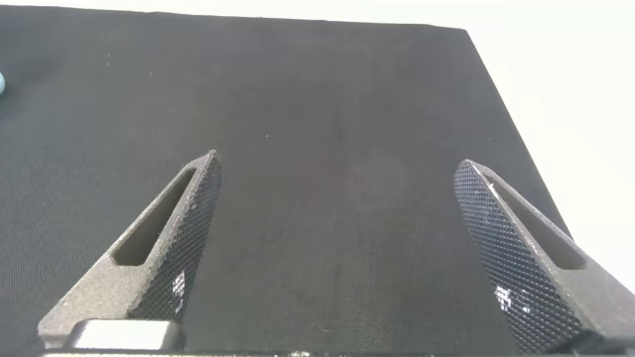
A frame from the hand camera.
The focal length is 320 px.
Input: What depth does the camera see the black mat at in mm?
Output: 338 mm
